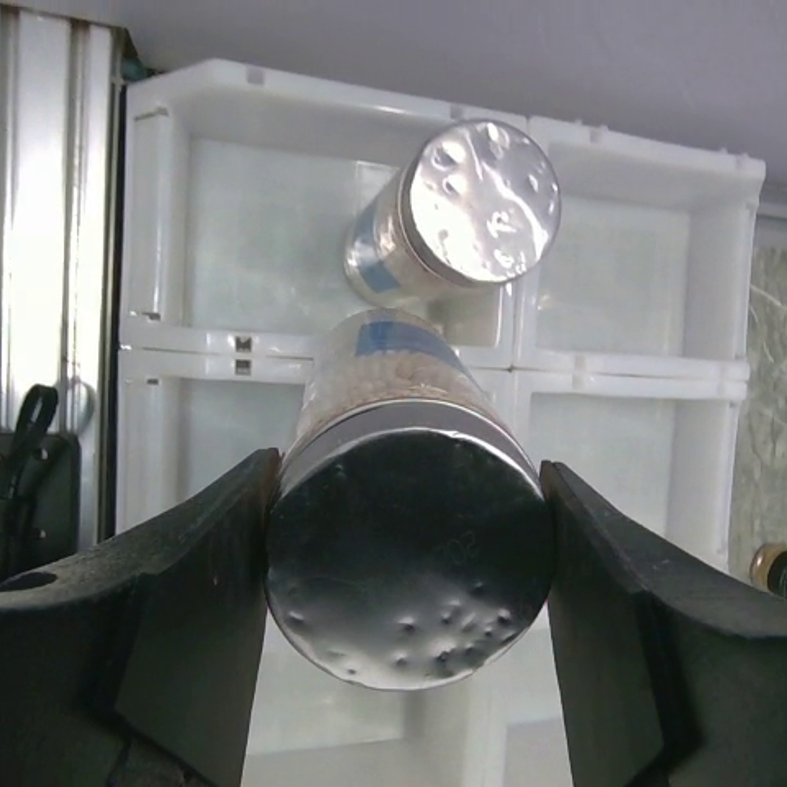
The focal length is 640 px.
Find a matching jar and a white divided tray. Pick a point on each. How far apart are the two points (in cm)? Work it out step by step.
Matching jar: at (469, 204), depth ≈ 22.2 cm
White divided tray: at (643, 156), depth ≈ 32.3 cm
Difference in the image plane ≈ 10.7 cm
Depth difference = 32.3 − 22.2 = 10.1 cm
Straight-line distance = √(difference in the image plane² + depth difference²) = √(10.7² + 10.1²) = 14.7 cm
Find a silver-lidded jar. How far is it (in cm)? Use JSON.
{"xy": [397, 369], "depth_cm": 15.3}
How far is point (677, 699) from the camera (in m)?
0.067
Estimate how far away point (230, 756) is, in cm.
11.0
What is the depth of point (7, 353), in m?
0.313
